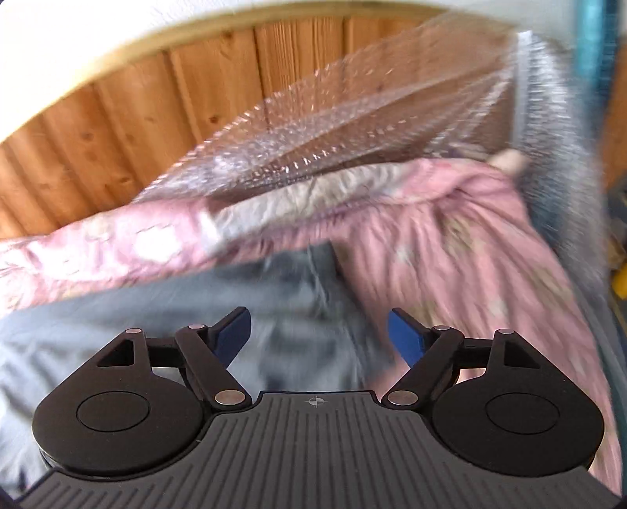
Can you estimate how far the surface at 440,416 is from the surface at 239,218?
=> I'd say 0.271m.
How far from the camera would you say the surface at 149,127 is?
=> Estimated at 0.275m.
Give me the depth of the surface at 453,162.
=> The surface at 453,162 sits about 0.308m away.
Where along the depth axis is the surface at 465,275, counting from the camera?
=> Roughly 0.269m from the viewpoint.
Is the surface at 440,416 in front of the surface at 239,218, as seen from the camera?
=> Yes.
